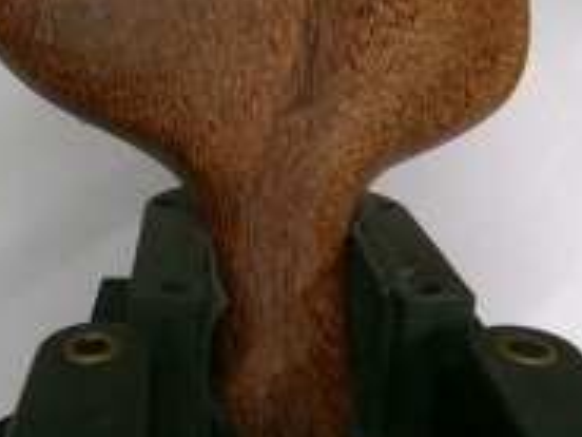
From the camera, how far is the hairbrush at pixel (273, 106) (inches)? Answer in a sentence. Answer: The hairbrush at pixel (273, 106) appears at a camera distance of 3.1 in.
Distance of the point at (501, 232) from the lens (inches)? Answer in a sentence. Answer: From the viewpoint of this photo, the point at (501, 232) is 8.3 in away.
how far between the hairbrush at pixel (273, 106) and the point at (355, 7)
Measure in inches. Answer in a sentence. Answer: Taking depth into account, the hairbrush at pixel (273, 106) and the point at (355, 7) are 0.6 in apart.
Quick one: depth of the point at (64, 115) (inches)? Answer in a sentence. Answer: The depth at the point at (64, 115) is 7.8 in.
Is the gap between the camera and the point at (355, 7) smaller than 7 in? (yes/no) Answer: yes
